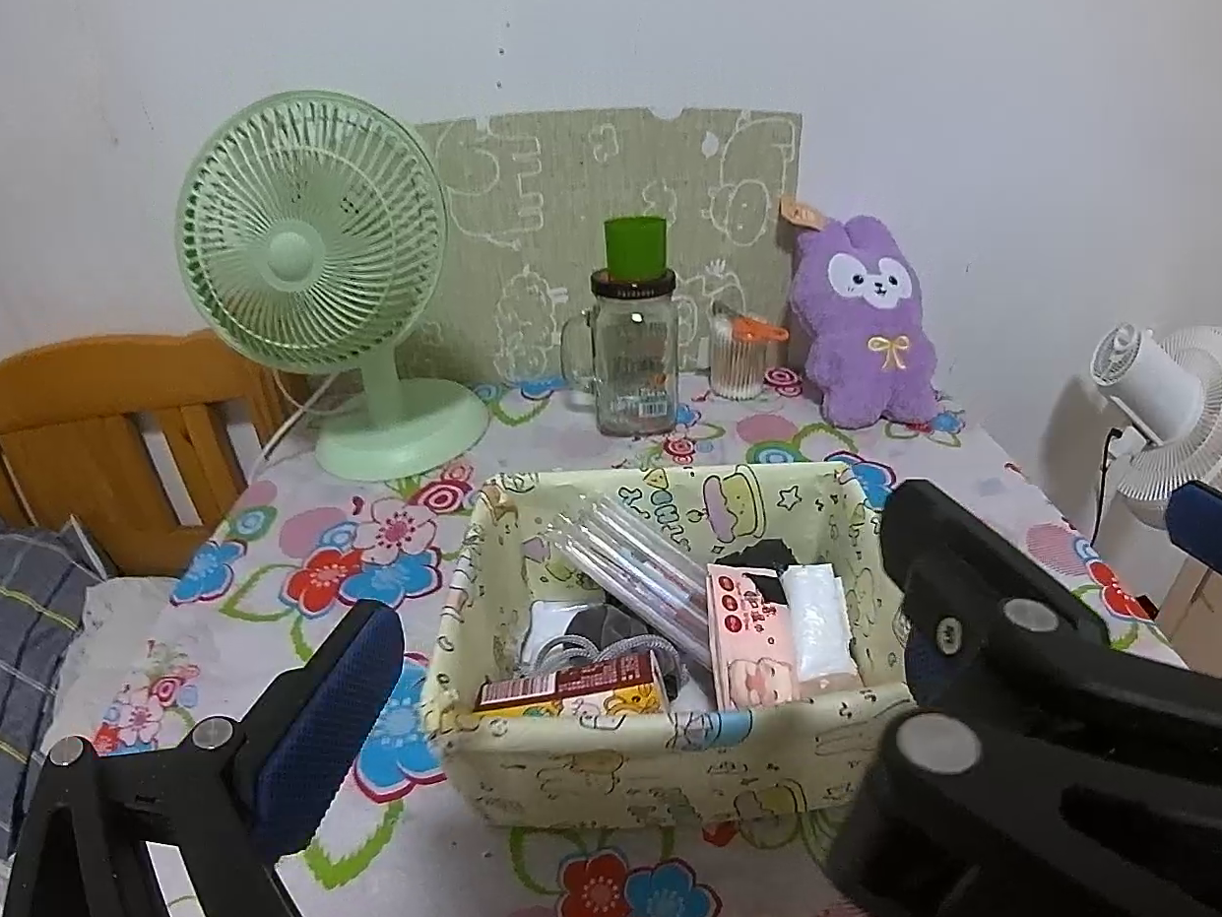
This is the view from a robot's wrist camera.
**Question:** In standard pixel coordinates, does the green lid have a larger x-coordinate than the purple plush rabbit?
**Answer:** no

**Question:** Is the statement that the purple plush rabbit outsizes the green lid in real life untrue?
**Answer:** no

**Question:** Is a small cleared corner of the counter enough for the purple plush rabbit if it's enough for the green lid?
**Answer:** no

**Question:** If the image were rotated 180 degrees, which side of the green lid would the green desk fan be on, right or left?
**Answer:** right

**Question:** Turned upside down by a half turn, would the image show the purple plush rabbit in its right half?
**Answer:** no

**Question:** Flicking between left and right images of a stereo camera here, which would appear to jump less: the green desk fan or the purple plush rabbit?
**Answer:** the purple plush rabbit

